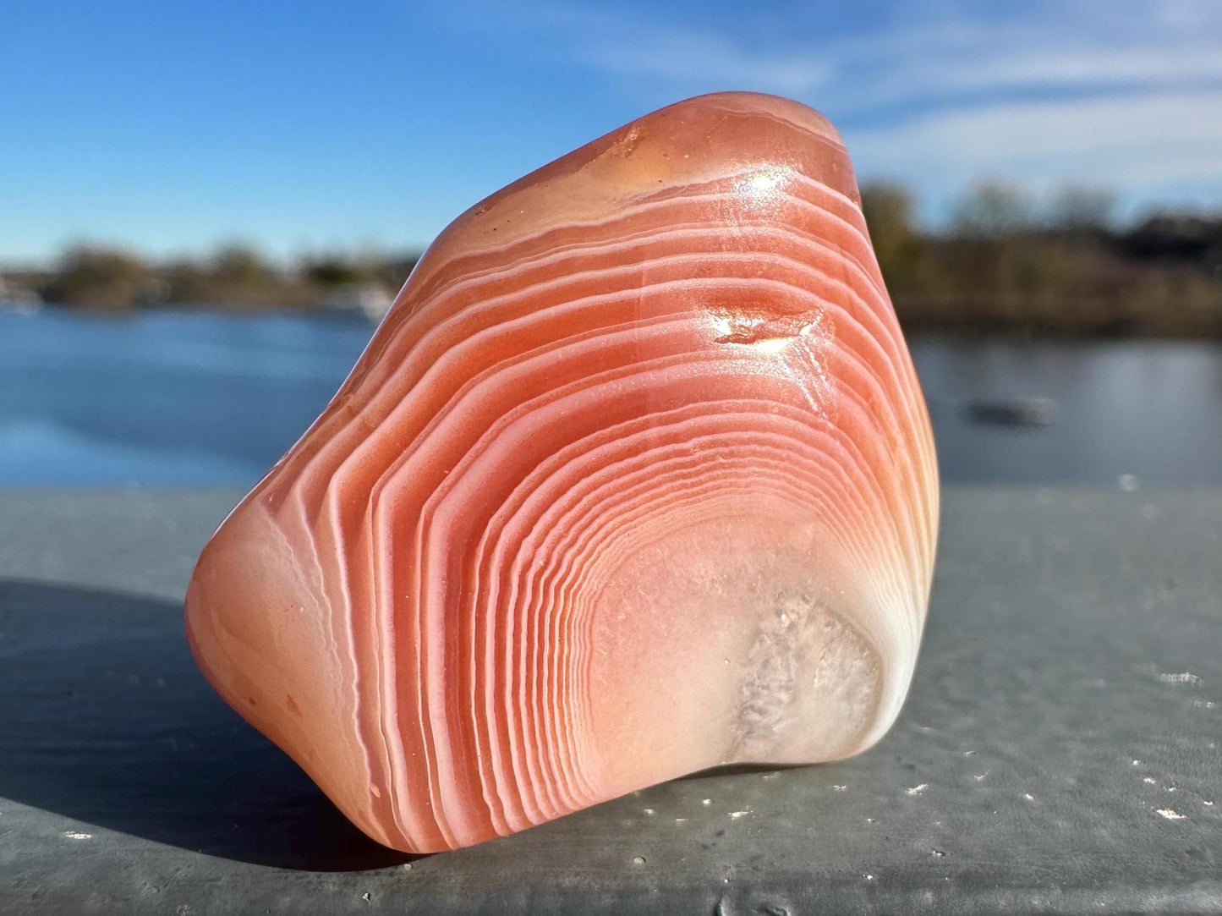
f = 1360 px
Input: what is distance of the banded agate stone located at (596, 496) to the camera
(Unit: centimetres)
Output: 8.5 cm
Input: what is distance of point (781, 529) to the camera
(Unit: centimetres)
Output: 8.8 cm
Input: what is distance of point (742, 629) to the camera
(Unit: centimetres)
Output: 8.9 cm
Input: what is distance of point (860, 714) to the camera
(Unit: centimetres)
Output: 9.4 cm
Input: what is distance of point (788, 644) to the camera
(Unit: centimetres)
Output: 9.0 cm
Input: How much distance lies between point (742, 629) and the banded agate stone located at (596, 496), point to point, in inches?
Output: 0.5 in
